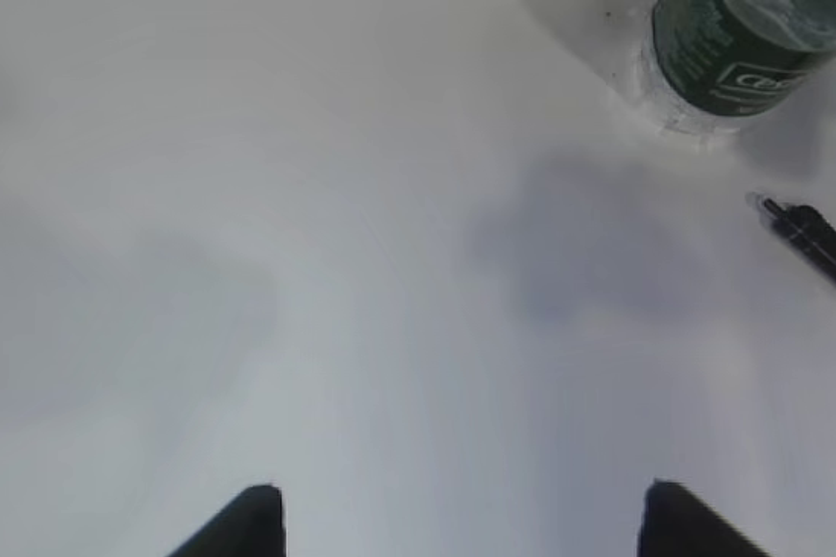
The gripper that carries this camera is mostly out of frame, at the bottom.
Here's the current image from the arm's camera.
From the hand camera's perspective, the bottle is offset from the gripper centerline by 6.9cm up.
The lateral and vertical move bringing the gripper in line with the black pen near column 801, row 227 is 13.7cm right and 0.7cm up.
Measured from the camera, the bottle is 25.8cm away.
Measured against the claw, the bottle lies right.
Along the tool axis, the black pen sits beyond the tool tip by 19.6cm.
